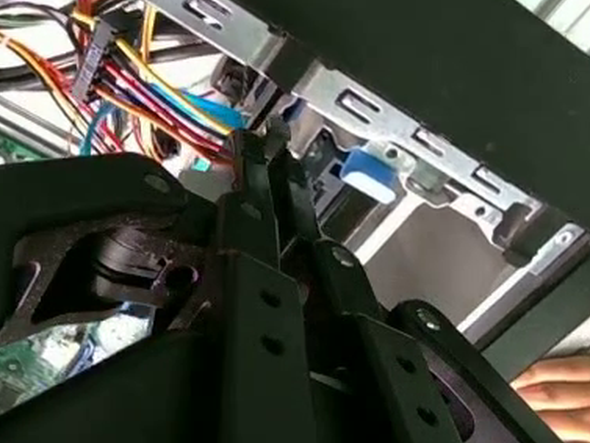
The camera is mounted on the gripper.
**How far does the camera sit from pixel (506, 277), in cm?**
21.1 cm

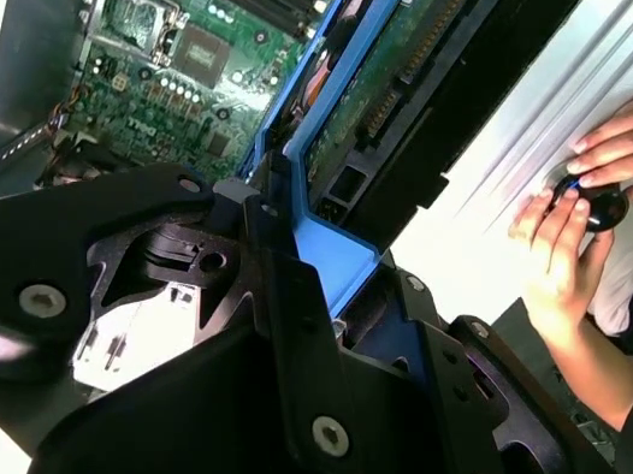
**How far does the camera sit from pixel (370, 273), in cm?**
13.4 cm

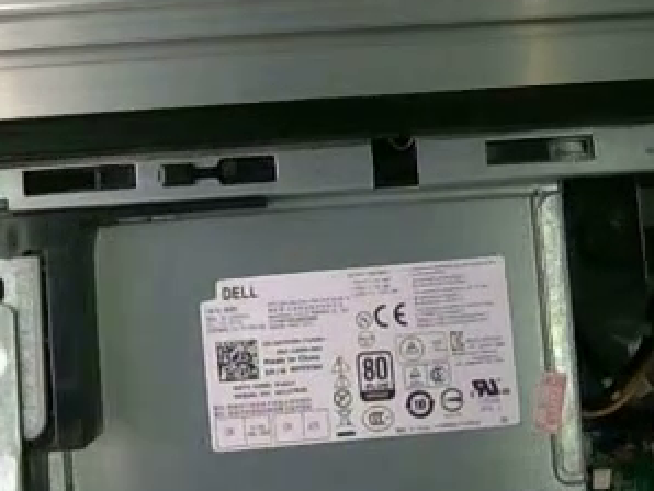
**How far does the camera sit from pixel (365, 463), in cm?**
21.7 cm

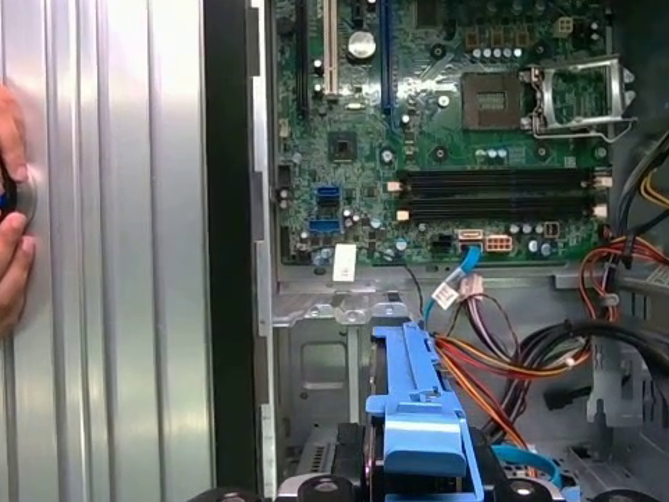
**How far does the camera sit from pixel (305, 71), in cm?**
39.8 cm

